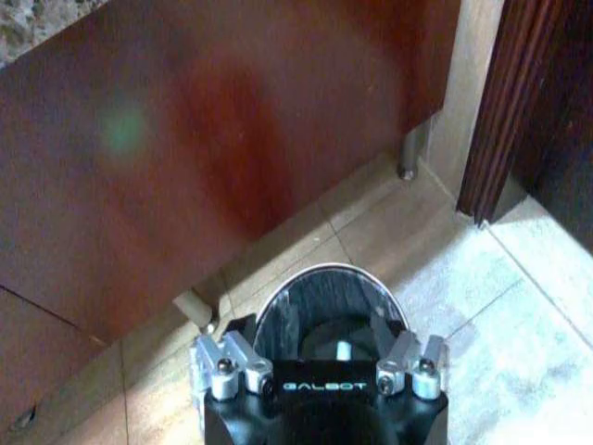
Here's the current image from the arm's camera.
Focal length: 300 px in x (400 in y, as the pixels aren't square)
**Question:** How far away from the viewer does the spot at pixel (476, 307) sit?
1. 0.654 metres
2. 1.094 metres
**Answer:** 1

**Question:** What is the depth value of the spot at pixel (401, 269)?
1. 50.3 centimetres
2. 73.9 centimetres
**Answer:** 2

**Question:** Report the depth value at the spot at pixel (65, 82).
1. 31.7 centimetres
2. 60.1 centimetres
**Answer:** 1

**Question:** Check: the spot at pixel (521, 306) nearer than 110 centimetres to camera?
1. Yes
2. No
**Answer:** 1

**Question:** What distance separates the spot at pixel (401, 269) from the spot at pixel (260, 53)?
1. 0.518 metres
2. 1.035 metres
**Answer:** 1

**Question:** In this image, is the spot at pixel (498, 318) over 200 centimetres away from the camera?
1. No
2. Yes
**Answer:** 1

